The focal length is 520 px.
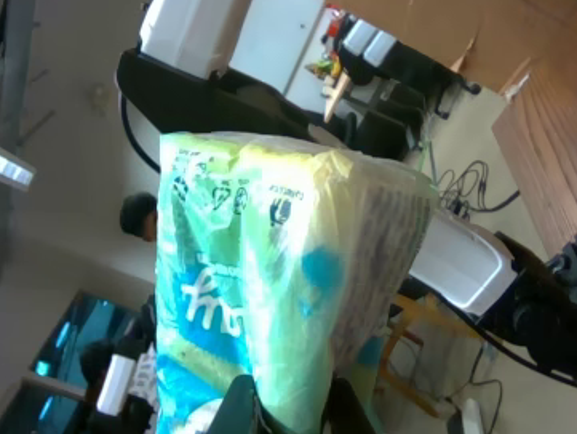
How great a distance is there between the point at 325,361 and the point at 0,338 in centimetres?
513.7

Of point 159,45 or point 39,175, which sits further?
point 39,175

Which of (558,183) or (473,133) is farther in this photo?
(473,133)

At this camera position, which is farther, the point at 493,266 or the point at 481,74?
the point at 481,74

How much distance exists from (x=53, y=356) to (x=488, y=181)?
3982 mm

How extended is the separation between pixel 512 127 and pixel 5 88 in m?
3.804

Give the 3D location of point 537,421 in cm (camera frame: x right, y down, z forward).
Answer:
(80.2, 65.8, 162.8)

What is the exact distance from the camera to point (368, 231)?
8.4 cm

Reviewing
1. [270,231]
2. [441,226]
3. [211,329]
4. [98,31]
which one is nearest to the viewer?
[270,231]

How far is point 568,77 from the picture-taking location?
0.755m

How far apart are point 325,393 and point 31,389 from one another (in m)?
4.938

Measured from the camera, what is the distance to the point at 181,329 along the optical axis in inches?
4.45

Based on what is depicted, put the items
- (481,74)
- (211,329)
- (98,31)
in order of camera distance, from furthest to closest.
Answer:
(98,31)
(481,74)
(211,329)

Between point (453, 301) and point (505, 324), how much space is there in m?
0.049

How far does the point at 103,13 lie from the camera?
3.899m

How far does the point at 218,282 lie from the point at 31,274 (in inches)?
215.34

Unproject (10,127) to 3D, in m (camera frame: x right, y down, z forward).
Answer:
(-2.090, -0.675, 3.967)

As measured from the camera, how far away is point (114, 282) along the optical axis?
5056 millimetres

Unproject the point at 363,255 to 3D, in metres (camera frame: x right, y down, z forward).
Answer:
(0.012, 0.006, 0.084)

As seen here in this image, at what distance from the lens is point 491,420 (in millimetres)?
1850

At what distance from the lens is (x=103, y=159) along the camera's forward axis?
4458 millimetres

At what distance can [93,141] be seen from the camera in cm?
438.2

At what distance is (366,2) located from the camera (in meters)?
0.836
